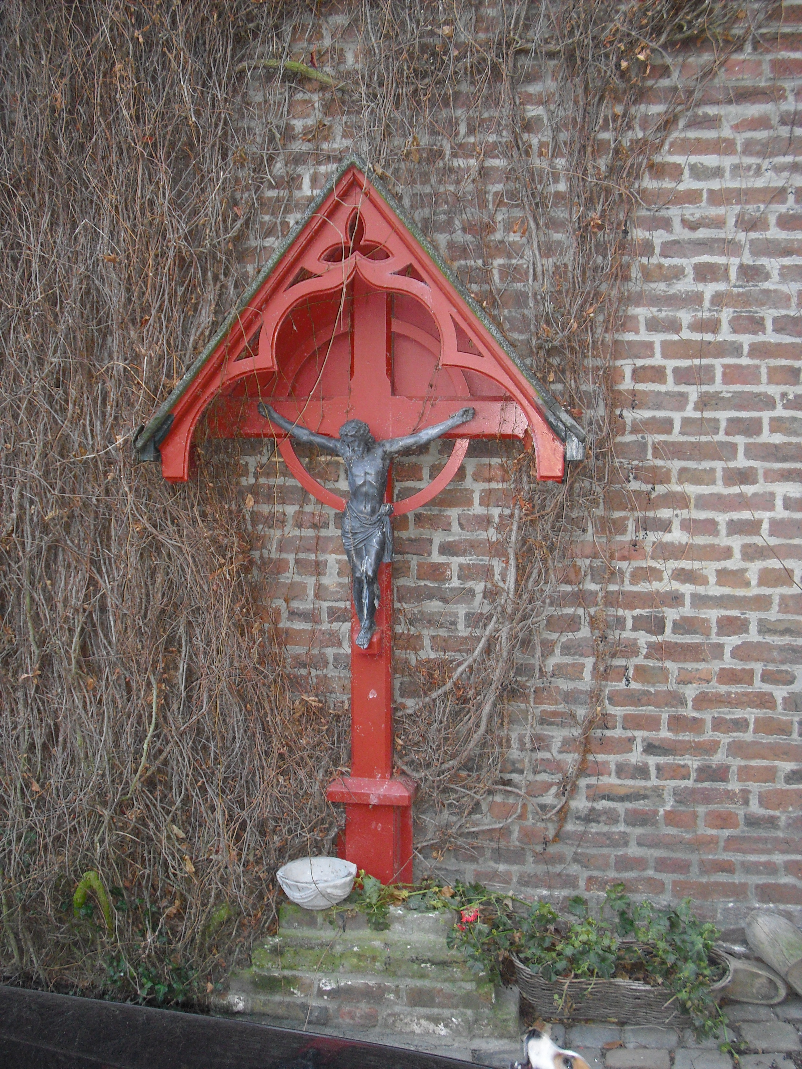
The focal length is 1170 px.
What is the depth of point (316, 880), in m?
3.107
